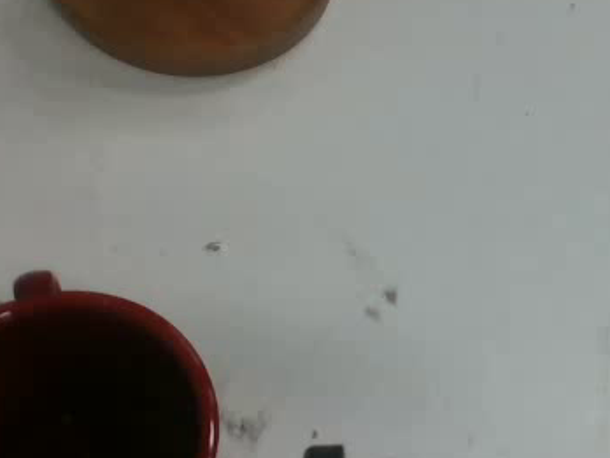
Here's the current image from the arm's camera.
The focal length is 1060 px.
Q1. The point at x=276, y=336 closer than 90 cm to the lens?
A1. yes

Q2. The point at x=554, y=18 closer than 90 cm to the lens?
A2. yes

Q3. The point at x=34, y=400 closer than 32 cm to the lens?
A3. no

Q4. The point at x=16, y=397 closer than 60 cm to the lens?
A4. yes

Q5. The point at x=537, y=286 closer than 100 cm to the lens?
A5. yes

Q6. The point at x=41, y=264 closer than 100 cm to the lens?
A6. yes

